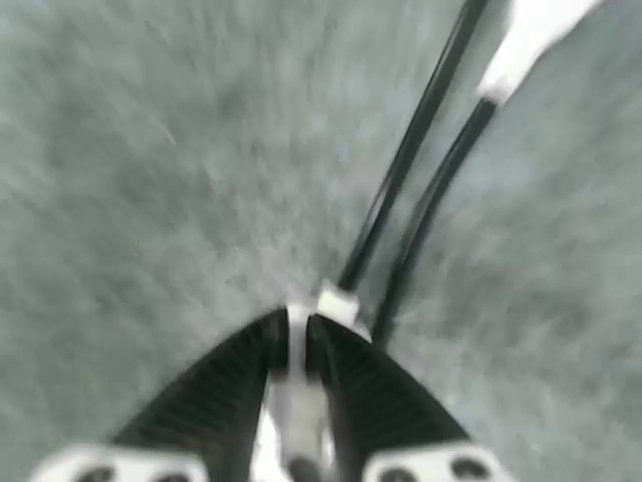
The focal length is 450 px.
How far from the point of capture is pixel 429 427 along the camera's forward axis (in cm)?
8.4

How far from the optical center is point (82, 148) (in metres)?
0.135

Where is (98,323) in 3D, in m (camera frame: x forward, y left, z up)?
(0.145, 0.069, -0.028)

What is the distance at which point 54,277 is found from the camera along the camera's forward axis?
14.2 cm

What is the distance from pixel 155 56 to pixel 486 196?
10.3 centimetres

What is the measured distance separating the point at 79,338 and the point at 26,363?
0.067 ft

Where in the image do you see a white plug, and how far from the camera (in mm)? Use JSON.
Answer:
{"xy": [296, 396], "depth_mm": 122}

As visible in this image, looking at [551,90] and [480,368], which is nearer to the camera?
[551,90]

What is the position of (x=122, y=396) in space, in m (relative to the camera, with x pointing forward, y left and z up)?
(0.151, 0.064, -0.053)

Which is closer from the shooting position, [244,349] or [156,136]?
[244,349]

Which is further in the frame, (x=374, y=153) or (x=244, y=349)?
(x=374, y=153)

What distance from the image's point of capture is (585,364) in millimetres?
146

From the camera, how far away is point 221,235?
138mm

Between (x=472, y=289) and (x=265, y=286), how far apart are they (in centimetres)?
6.4

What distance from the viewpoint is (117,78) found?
0.433 ft

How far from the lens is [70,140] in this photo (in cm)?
13.4

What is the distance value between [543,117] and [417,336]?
0.243 ft

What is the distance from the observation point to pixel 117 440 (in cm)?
7.9
